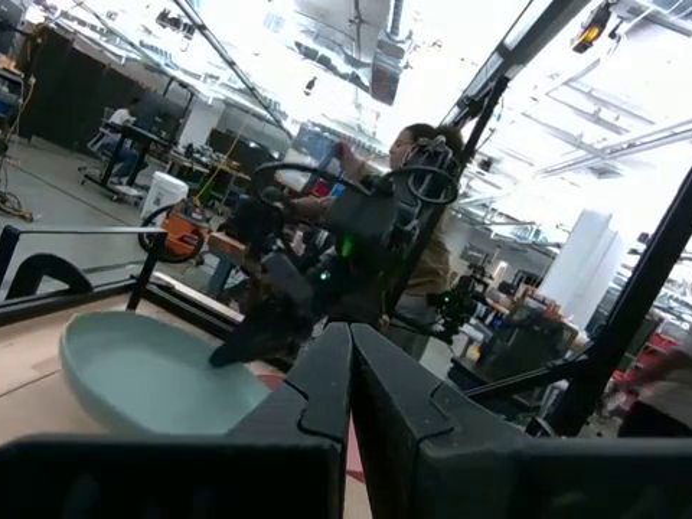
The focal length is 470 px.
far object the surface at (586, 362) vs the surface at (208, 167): The surface at (208, 167)
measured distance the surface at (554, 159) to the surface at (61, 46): 5.2 meters
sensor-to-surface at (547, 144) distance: 4.5 meters
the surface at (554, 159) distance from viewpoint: 4.6 meters
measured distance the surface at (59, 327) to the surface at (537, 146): 4.7 meters
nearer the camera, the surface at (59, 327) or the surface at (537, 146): The surface at (59, 327)
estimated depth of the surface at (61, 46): 4.8 meters
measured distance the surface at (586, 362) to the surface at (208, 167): 4.7 meters
